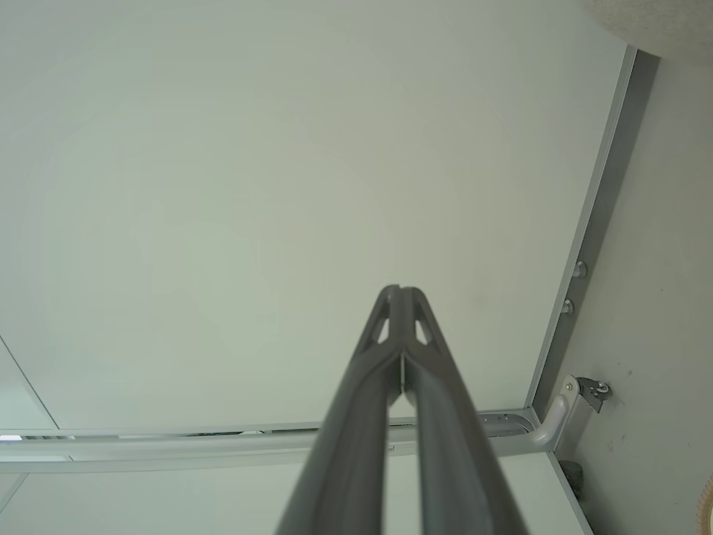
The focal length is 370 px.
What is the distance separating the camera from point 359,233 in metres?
0.679

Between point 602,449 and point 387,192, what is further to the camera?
point 602,449

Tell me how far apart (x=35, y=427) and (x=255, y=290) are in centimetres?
66.2

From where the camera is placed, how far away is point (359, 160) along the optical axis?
0.616m

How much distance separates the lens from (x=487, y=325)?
78.6 cm

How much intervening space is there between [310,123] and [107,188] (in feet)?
1.158

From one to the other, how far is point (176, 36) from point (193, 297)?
44.0 cm

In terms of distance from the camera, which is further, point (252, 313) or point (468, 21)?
point (252, 313)

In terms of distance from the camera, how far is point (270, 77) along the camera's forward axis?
0.556m

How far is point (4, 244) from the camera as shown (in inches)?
26.23

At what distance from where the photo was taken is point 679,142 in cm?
52.0

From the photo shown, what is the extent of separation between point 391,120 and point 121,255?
533 millimetres

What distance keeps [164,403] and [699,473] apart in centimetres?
102.6

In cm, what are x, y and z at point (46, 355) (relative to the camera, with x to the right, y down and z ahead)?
(-64.0, 18.2, 78.5)

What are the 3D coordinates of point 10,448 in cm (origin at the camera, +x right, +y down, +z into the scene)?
(-78.2, 40.8, 84.1)

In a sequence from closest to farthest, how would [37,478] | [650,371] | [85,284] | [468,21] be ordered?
[468,21]
[650,371]
[85,284]
[37,478]

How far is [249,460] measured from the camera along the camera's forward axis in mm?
836

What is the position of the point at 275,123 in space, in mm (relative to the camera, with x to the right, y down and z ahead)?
(-126, -226, 586)

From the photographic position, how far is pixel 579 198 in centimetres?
64.8

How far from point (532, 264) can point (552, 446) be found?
1.373 feet

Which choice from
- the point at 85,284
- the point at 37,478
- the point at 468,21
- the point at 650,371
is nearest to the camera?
the point at 468,21

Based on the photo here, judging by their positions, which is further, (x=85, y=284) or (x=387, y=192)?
(x=85, y=284)

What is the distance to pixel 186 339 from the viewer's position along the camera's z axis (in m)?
0.778
